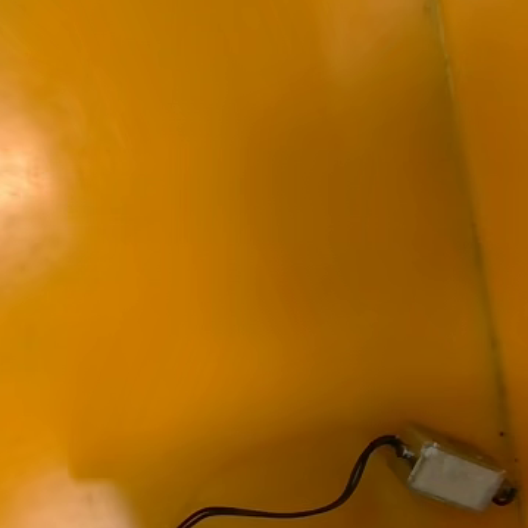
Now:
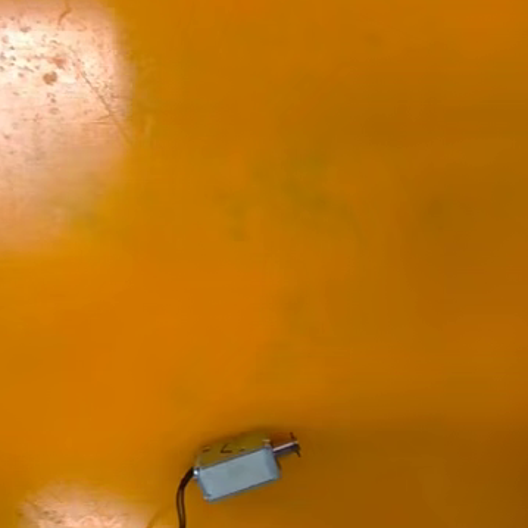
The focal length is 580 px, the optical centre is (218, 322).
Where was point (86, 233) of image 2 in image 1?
out of view
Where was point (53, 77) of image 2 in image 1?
out of view
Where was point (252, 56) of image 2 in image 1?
out of view
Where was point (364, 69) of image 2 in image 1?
out of view
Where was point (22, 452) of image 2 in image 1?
out of view
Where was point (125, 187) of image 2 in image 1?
out of view
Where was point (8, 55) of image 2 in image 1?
out of view
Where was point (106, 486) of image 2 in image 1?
out of view
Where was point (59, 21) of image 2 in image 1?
out of view
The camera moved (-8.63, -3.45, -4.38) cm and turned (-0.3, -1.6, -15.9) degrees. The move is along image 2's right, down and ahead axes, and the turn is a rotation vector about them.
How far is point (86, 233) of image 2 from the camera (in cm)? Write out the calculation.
In image 1: out of view, so can't triangulate
Depth by eye ≈ 14.3 cm
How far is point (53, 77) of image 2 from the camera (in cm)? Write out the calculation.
In image 1: out of view, so can't triangulate
Depth by eye ≈ 13.3 cm
